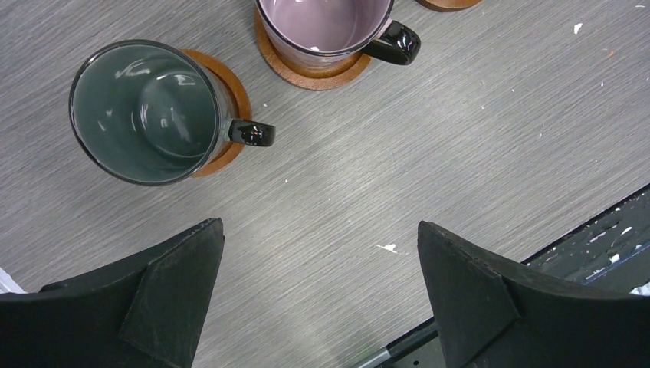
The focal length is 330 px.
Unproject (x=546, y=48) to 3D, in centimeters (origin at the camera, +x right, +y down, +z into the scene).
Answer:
(21.5, -13.3, 31.7)

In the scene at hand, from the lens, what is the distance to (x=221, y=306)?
1.115ft

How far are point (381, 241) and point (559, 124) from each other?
0.712 ft

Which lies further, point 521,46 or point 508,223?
point 508,223

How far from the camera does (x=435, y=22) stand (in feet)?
0.991

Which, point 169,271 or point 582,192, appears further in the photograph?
point 582,192

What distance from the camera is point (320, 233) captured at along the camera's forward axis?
1.096 feet

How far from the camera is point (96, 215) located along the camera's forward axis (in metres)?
0.308

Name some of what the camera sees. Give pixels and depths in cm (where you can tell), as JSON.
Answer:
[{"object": "mauve cup", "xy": [325, 22], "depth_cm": 28.2}, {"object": "coaster", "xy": [234, 88]}, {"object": "dark green cup", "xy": [144, 112], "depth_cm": 27.7}]

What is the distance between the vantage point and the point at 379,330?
0.365 metres

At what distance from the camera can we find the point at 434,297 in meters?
0.127

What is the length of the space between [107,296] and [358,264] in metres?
0.292

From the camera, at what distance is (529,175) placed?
0.344 meters

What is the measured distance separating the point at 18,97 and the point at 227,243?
0.218 metres

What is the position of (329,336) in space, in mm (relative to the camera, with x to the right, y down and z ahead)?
(6, 164, 360)

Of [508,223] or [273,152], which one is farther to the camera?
[508,223]

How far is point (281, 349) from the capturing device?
1.172 feet

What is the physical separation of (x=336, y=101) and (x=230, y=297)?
222 mm
